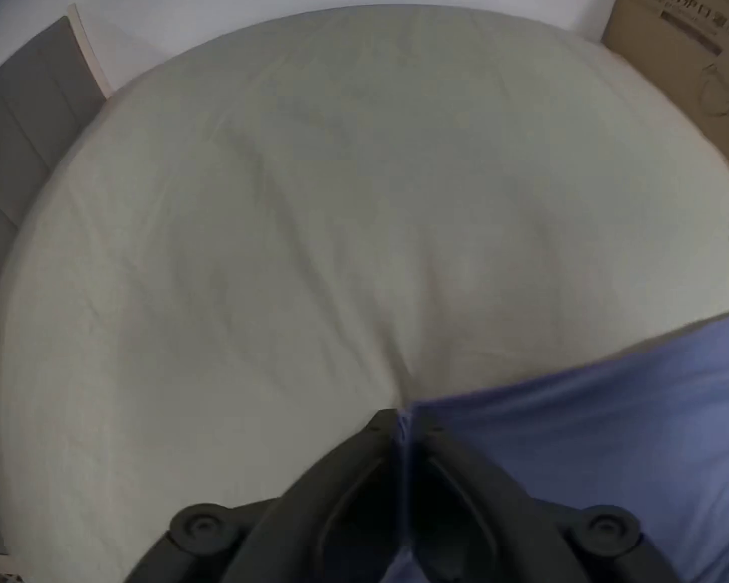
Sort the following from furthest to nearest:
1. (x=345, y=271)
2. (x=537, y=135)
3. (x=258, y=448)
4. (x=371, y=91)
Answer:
(x=371, y=91)
(x=537, y=135)
(x=345, y=271)
(x=258, y=448)

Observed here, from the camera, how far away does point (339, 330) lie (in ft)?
0.427

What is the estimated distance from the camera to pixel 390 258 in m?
0.143

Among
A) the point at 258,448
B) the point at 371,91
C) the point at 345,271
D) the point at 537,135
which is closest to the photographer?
the point at 258,448

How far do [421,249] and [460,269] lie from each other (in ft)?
0.073

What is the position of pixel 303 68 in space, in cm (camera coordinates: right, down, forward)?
(-8.0, -25.6, 26.1)

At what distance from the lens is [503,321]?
0.124m

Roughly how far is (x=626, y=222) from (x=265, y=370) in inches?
9.81

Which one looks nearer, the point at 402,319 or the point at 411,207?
the point at 402,319

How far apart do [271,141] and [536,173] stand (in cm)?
19.8

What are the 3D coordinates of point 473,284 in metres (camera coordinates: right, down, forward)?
(0.054, -0.003, 0.133)

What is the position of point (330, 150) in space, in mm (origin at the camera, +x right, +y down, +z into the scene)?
(-26, -98, 183)

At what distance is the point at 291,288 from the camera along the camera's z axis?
14.1 centimetres

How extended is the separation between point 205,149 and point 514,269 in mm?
254

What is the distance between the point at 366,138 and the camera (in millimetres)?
186

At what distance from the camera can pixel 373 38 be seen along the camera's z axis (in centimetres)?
29.8

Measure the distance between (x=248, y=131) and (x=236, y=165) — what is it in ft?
0.156

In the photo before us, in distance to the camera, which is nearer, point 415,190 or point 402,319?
point 402,319

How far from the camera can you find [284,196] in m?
0.168

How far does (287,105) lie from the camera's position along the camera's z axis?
0.722 ft

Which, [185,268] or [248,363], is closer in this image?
[248,363]

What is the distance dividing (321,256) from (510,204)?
116mm

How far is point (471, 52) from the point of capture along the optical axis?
0.871ft
